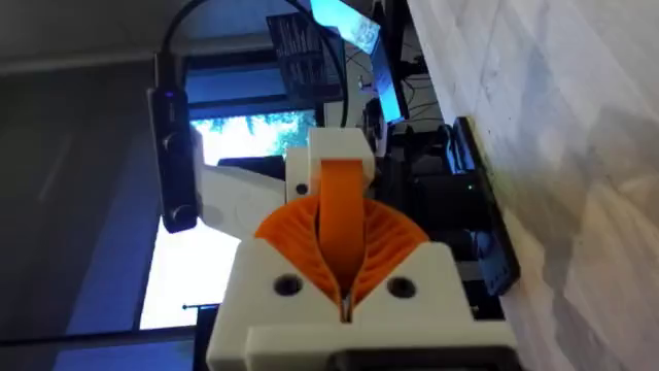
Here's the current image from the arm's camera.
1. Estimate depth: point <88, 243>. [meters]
2.408 meters.
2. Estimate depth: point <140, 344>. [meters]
2.059 meters.
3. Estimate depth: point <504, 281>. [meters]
0.355 meters.
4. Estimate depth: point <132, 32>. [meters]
2.761 meters.
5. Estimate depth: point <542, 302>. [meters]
0.305 meters.
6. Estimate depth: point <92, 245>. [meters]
2.404 meters.
